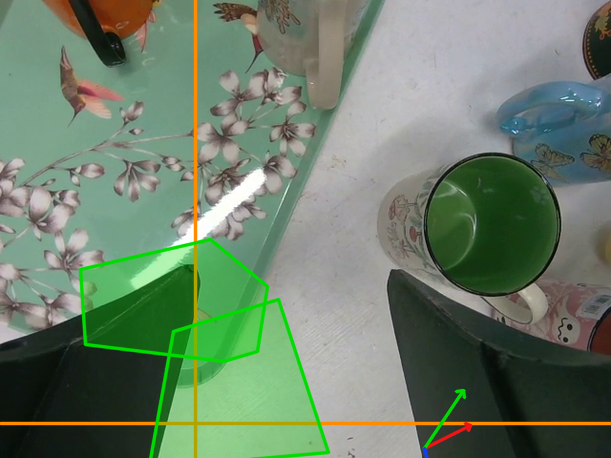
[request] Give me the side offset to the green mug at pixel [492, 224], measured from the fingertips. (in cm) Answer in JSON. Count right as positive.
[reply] {"right_cm": 17.2}
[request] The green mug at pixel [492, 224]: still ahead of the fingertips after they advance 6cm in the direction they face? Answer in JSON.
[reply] {"estimate": true}
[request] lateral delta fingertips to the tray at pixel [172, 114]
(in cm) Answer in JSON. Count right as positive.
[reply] {"right_cm": -11.6}
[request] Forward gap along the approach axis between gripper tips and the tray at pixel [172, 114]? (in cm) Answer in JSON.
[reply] {"estimate_cm": 21.2}
